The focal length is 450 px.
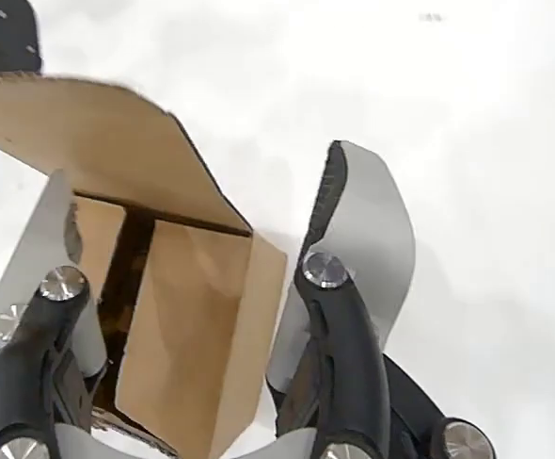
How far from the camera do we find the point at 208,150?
254 millimetres

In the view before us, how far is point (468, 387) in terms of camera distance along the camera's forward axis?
0.212 m

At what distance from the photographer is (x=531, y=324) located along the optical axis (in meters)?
0.210

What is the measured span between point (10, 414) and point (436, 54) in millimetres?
239

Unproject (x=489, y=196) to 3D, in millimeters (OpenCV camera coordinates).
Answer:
(95, -15, 221)

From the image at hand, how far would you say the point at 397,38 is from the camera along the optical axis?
241 mm

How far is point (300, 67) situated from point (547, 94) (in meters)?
0.120

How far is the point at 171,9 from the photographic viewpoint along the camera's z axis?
274 millimetres

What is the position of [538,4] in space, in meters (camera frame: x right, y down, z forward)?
(0.130, -0.111, 0.229)

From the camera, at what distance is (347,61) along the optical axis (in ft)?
0.802

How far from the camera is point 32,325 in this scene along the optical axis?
0.076 meters

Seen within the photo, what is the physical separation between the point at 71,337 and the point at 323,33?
0.222 metres

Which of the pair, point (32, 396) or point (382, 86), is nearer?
point (32, 396)

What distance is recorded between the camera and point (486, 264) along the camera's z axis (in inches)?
8.55

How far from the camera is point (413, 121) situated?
23.3 centimetres

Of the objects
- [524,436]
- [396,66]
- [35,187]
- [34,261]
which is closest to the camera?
[34,261]

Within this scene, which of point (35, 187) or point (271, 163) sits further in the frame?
point (35, 187)

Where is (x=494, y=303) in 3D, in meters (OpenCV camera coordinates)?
(0.091, 0.032, 0.214)

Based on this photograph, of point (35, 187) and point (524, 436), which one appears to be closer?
point (524, 436)

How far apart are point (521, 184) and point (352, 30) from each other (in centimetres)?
11.5

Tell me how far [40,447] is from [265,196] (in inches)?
7.49

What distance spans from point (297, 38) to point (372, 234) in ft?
0.644

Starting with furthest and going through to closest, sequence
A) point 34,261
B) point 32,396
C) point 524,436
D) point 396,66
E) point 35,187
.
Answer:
point 35,187, point 396,66, point 524,436, point 34,261, point 32,396
